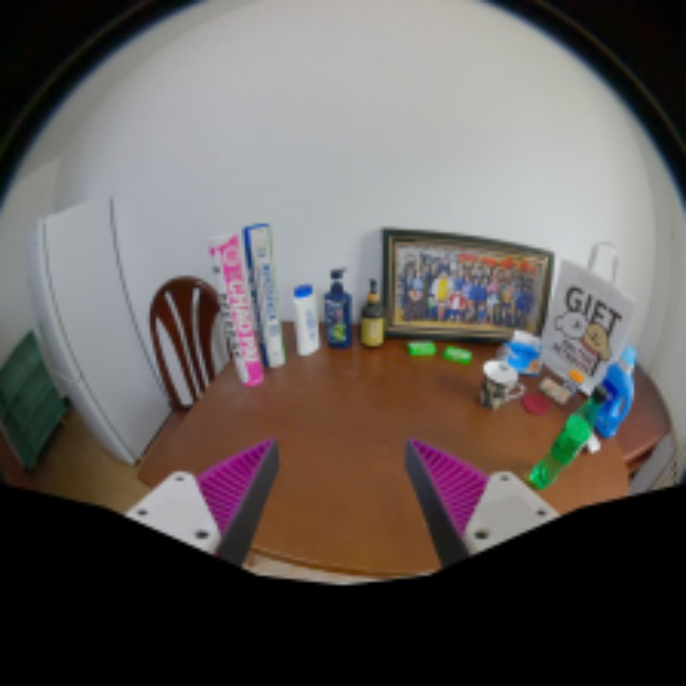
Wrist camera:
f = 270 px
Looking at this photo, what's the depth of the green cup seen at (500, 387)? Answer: Around 53.9 centimetres.
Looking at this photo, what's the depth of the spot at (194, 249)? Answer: Around 90.6 centimetres.
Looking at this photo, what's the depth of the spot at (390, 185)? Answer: Around 72.3 centimetres.
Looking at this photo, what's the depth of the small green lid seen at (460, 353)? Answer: Around 76.2 centimetres.
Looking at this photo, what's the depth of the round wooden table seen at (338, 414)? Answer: Around 60.4 centimetres.
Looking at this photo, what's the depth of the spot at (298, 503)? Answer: Around 41.1 centimetres.
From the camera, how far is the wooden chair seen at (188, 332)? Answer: Around 94.2 centimetres.
